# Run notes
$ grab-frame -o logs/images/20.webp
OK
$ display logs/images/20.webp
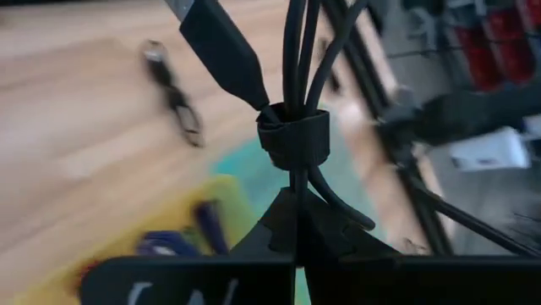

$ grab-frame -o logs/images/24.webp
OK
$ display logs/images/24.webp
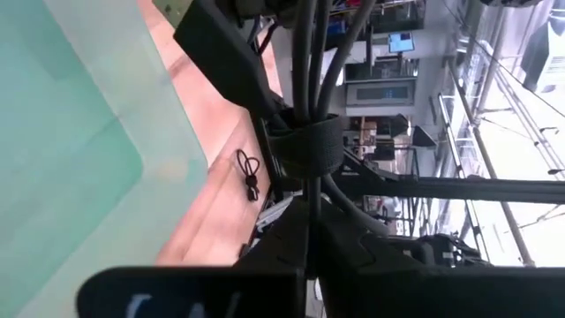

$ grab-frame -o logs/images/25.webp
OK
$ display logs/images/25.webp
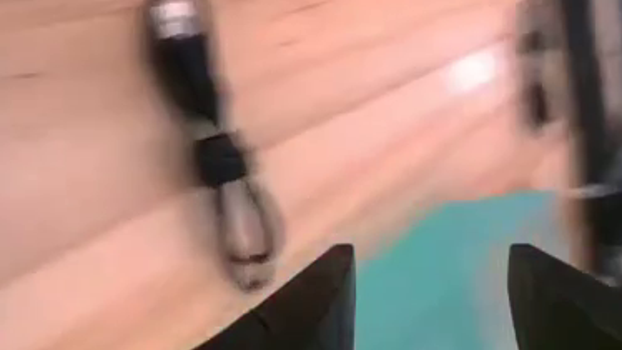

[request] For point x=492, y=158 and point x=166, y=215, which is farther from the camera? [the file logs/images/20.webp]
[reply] Point x=492, y=158
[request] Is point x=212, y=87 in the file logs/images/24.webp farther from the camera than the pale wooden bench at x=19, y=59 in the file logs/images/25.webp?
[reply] Yes
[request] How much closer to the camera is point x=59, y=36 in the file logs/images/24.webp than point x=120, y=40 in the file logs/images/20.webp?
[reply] 8.2cm
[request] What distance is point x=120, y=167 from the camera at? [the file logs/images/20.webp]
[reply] 26.6cm
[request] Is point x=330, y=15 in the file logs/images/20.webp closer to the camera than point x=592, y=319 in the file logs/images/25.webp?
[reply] No
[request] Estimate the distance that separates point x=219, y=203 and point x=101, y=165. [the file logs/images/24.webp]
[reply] 20.7cm
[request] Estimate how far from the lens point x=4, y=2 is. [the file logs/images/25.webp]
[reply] 17.4cm
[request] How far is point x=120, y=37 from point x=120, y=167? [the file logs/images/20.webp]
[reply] 13.9cm
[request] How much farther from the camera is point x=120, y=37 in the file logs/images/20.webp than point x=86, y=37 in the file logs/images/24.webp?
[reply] 6.8cm
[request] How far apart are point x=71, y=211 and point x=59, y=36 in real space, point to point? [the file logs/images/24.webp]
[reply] 13.0cm
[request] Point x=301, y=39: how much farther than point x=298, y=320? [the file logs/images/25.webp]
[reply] 18.1cm
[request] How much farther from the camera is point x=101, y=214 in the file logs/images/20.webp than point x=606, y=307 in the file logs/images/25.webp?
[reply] 17.6cm
